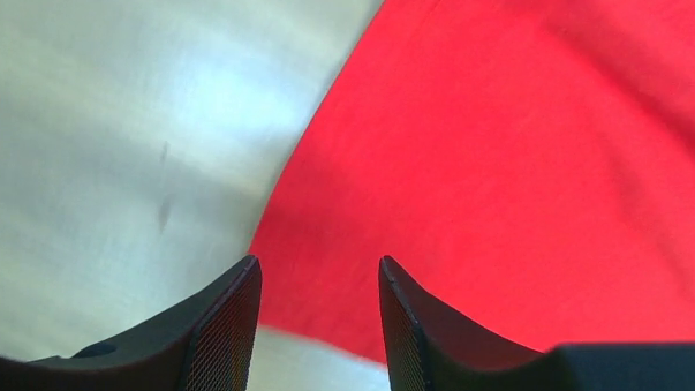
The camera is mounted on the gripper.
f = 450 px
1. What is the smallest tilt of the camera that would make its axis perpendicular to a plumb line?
80 degrees
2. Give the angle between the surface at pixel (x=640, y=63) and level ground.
1 degree
